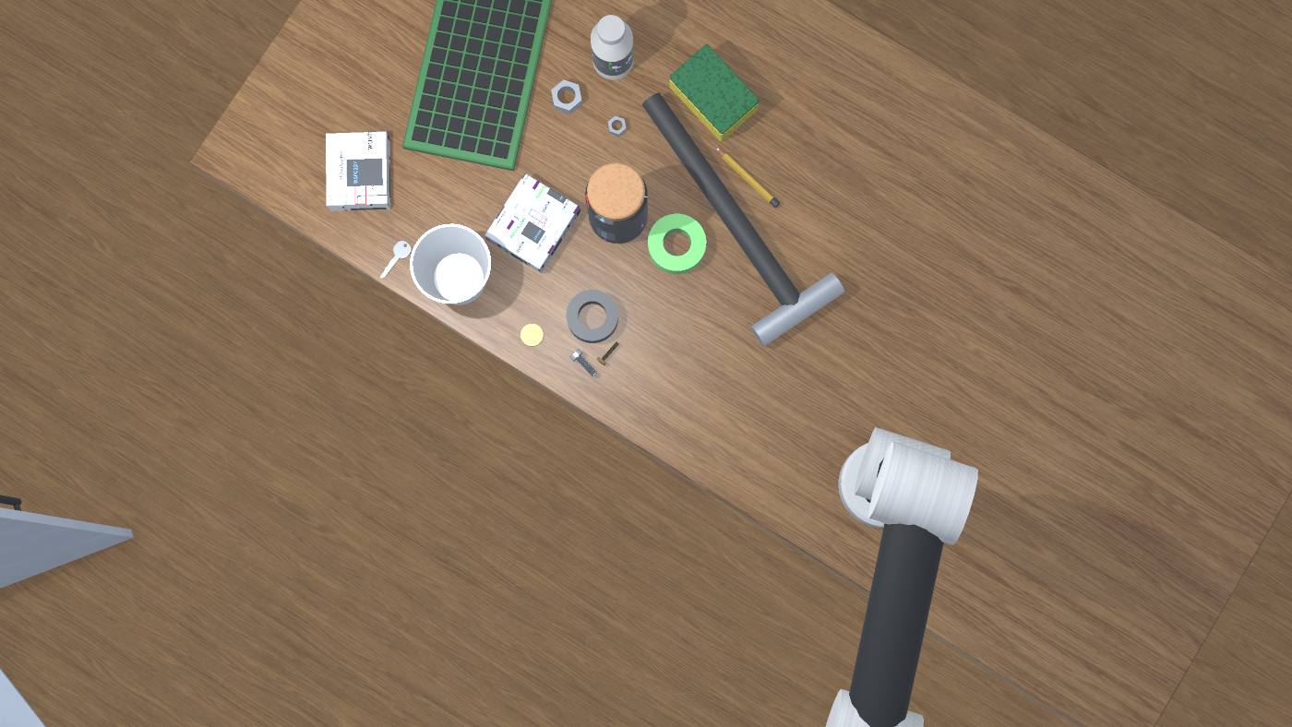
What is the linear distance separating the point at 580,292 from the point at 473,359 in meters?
0.926

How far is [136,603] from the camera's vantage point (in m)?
2.853

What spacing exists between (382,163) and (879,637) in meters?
0.806

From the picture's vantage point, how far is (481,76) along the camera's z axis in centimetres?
204.3

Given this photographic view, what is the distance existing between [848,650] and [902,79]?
1.105 meters

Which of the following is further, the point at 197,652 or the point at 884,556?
the point at 197,652

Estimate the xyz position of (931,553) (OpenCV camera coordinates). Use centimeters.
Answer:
(25.4, 16.9, 158.8)

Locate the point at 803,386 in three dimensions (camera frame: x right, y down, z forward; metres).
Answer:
(0.177, 0.025, 2.008)

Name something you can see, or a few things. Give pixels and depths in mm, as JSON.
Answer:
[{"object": "coin", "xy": [532, 335], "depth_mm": 2016}, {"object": "box", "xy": [357, 171], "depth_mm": 2016}]

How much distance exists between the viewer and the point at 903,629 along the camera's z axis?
1599 mm

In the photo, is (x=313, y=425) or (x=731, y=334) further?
(x=313, y=425)

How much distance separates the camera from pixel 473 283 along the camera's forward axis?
2.023m

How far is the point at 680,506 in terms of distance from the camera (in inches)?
112.98

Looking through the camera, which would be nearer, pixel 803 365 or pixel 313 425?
pixel 803 365

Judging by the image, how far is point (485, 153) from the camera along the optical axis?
2031 mm

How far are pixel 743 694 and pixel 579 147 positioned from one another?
3.678 ft

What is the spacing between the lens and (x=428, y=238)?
1958 millimetres

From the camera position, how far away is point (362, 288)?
9.590 feet
